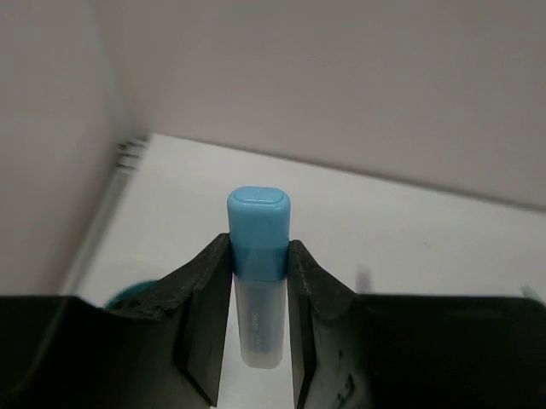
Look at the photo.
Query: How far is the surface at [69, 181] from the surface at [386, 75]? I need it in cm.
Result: 51.3 centimeters
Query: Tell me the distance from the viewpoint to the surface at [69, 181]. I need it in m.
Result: 0.502 meters
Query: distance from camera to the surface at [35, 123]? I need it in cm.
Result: 40.4 centimeters
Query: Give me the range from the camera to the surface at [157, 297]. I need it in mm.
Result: 80 millimeters
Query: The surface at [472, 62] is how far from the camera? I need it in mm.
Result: 484 millimeters
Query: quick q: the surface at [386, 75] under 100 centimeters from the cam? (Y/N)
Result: Y
